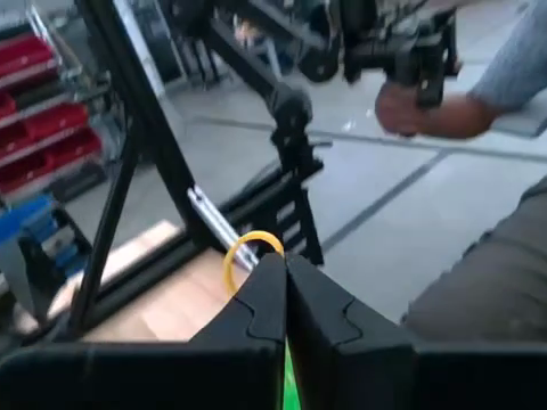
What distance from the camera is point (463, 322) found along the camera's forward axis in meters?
0.587

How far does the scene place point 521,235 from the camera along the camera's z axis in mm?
653

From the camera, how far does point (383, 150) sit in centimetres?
258.1

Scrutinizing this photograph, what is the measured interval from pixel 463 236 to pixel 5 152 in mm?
3738

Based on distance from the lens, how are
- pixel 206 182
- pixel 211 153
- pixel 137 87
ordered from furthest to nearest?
pixel 211 153 > pixel 206 182 > pixel 137 87

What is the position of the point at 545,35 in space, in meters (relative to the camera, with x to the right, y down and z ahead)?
(0.474, -0.296, 0.673)

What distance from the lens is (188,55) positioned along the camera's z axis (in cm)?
533.6

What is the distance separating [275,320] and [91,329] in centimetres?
53.4

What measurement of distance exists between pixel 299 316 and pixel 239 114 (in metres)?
4.202

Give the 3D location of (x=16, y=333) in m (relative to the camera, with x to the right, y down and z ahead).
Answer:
(-0.368, 0.184, 0.499)

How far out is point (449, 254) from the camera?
5.217 ft

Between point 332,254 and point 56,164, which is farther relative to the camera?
point 56,164

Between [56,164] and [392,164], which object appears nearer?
[392,164]

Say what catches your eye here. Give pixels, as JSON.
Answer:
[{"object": "yellow rubber band", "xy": [253, 243]}]

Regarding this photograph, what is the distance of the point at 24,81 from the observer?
330.9cm

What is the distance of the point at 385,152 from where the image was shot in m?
2.553

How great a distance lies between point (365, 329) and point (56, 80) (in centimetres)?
416.3

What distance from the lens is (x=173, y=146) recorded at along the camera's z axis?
0.520 meters
